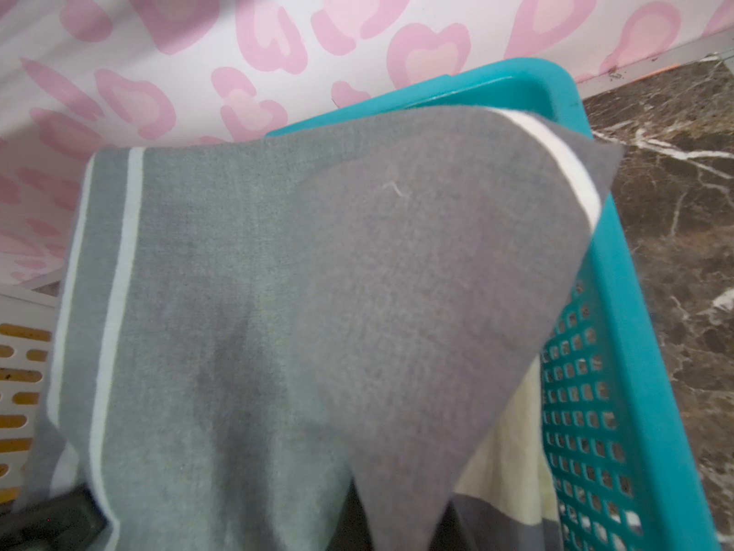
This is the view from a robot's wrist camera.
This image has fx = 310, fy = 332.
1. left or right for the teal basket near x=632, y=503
right
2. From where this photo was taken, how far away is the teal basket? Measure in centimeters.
11.0 centimeters
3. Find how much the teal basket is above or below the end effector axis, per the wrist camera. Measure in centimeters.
down by 2.9 centimeters
